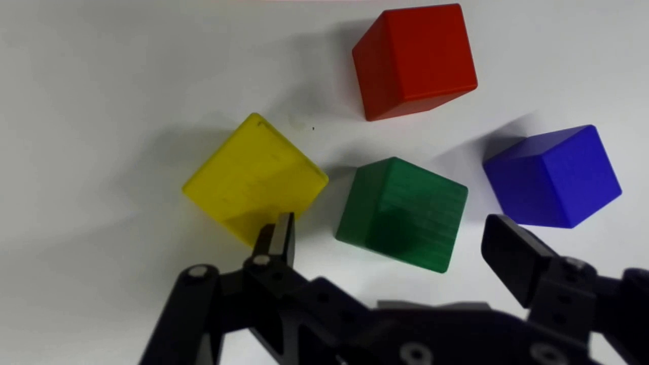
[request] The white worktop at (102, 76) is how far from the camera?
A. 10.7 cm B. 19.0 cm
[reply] B
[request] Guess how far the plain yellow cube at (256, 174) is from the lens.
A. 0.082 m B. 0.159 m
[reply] B
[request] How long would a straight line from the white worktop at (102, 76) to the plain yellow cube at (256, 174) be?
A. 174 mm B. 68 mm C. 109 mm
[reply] C
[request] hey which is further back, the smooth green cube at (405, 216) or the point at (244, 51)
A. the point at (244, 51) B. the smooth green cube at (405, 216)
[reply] A
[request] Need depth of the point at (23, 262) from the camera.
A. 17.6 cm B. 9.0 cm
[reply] A
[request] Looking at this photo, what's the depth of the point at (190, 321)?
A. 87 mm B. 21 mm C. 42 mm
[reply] A
